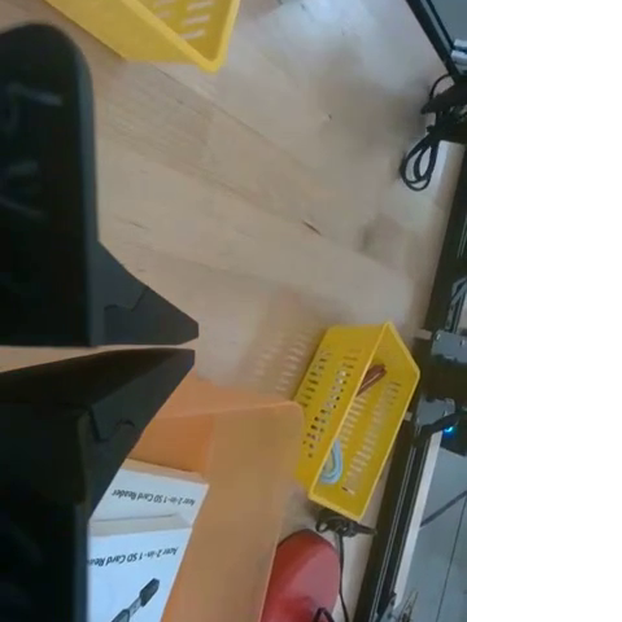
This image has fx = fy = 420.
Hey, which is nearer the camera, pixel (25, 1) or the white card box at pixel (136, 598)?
pixel (25, 1)
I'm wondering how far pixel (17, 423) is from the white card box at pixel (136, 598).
23.0cm
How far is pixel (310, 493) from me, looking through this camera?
30.6cm
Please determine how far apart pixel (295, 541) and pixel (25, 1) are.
43.9cm
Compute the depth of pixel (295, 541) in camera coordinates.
40.0cm
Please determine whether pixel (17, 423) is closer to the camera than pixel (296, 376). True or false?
true
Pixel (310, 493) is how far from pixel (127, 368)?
26.6cm
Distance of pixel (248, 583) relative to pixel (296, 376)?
16.0cm
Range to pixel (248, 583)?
27.5cm
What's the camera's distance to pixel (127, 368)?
8.2cm
